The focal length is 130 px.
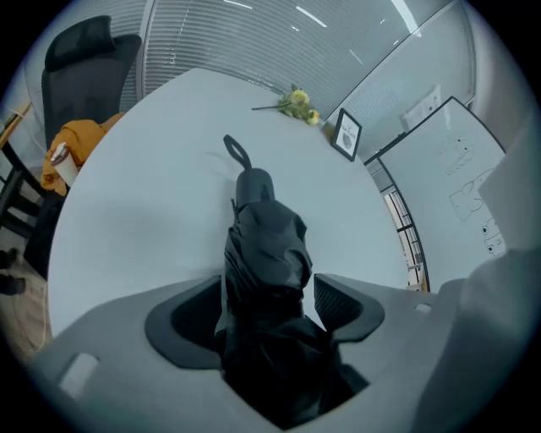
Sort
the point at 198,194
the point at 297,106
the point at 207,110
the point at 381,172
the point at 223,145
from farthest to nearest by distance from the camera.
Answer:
the point at 381,172 > the point at 297,106 > the point at 207,110 > the point at 223,145 > the point at 198,194

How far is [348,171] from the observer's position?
445mm

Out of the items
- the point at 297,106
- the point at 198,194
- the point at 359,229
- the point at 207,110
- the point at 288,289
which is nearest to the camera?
the point at 288,289

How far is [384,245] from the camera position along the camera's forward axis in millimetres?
366

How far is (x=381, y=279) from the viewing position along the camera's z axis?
0.28 metres

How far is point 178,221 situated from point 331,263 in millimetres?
245

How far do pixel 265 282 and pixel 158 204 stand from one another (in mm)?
146

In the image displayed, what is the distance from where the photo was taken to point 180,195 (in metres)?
0.14

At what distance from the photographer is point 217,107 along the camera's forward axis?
245 millimetres

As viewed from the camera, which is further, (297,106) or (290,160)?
(297,106)

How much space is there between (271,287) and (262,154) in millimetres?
235

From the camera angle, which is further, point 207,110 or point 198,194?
point 207,110

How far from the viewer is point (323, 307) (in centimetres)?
9.5

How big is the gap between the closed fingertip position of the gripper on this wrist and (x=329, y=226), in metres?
0.18

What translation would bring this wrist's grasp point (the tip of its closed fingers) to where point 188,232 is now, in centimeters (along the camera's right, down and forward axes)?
(-9.9, -3.5, 1.8)

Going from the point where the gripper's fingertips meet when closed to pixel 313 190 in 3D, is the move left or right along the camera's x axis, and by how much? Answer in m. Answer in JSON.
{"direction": "right", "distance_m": 0.086}

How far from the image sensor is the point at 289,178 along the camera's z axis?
24.7 cm

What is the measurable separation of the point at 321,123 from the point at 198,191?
76.5 centimetres

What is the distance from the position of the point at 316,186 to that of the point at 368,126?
1.03 m

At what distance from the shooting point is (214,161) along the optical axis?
18.2 cm

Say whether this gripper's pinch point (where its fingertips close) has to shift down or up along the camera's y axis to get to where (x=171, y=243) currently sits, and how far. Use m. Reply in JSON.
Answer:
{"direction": "up", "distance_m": 0.024}

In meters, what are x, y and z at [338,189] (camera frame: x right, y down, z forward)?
(0.194, -0.076, 0.336)

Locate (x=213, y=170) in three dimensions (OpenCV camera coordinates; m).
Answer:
(-0.085, -0.067, 0.175)

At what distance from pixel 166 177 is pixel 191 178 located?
33mm

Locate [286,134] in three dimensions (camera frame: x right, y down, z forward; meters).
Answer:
(0.047, -0.229, 0.326)

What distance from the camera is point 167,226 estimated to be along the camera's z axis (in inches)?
4.68

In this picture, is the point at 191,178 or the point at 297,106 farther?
the point at 297,106
